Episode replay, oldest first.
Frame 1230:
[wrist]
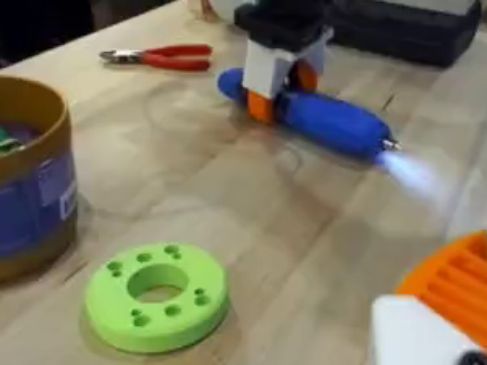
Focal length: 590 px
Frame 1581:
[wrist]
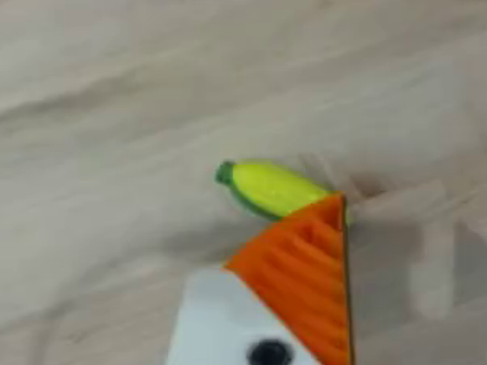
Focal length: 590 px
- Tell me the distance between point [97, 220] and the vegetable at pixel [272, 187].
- 124 millimeters
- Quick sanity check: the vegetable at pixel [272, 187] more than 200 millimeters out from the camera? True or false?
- True
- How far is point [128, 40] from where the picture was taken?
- 469 millimeters
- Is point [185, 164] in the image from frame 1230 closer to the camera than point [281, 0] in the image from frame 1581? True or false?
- False
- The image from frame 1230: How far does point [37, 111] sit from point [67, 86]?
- 246 millimeters
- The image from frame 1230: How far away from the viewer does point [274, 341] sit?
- 371 millimeters
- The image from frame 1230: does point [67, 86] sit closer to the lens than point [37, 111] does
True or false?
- False
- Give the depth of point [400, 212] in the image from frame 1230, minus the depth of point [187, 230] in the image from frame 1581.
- 66 millimeters
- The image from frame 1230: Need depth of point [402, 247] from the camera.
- 449 millimeters
